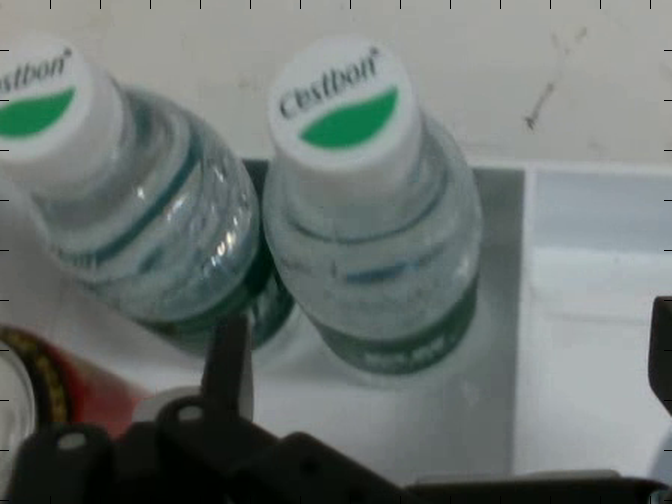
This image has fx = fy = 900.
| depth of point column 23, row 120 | 20.3 centimetres |
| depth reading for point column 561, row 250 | 35.7 centimetres |
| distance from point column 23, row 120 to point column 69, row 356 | 9.9 centimetres |
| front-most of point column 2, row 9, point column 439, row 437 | Point column 439, row 437 |
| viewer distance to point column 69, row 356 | 28.0 centimetres |
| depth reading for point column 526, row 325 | 31.6 centimetres |
